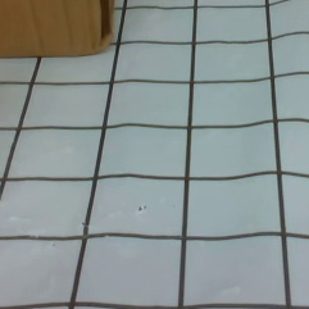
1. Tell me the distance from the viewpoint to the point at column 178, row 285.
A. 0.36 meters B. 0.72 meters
A
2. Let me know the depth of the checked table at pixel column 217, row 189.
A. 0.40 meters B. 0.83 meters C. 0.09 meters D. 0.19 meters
A
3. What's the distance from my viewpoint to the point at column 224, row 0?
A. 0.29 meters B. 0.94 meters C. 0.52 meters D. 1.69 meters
C
